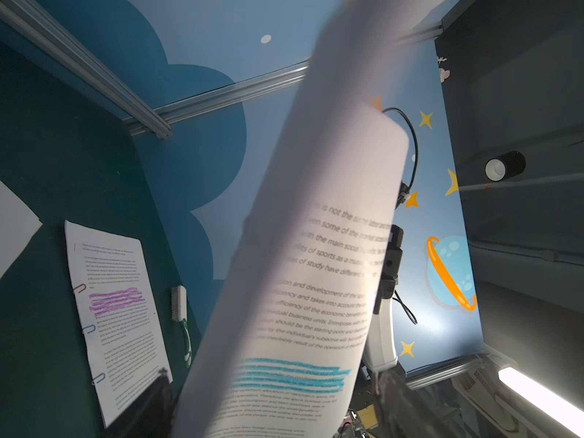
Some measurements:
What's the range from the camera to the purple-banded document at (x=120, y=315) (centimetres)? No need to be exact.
38 centimeters, roughly.
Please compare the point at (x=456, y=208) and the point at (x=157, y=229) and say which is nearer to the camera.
It's the point at (x=157, y=229).
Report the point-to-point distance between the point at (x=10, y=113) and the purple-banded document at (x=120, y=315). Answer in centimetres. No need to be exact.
That's roughly 30 centimeters.
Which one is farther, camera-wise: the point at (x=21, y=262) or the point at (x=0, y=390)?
The point at (x=21, y=262), by depth.
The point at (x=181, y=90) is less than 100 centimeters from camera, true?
yes
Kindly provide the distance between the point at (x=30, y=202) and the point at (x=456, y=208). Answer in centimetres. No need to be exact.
Somewhere around 104 centimeters.
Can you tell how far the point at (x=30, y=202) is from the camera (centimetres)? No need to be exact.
The camera is 29 centimeters from the point at (x=30, y=202).
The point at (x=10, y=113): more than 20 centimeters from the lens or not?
yes
